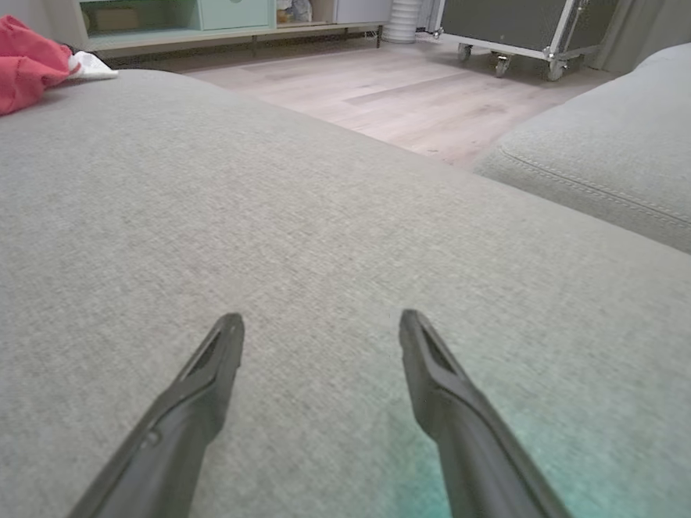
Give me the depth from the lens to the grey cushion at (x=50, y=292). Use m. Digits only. 0.130
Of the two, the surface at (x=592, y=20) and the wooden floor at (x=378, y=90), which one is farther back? surface at (x=592, y=20)
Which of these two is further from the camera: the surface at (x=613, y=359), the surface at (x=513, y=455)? surface at (x=613, y=359)
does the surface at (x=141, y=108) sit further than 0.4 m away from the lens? No
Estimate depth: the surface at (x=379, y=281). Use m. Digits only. 0.149
